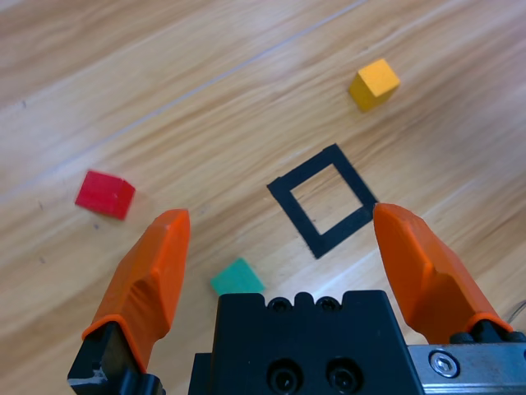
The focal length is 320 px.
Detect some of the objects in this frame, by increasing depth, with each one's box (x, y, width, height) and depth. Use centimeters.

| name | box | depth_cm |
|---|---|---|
| green cube | [210, 258, 55, 37] | 31.8 |
| red cube | [75, 170, 60, 50] | 33.4 |
| yellow cube | [349, 58, 51, 54] | 37.6 |
| black square tape outline | [267, 144, 110, 114] | 38.4 |

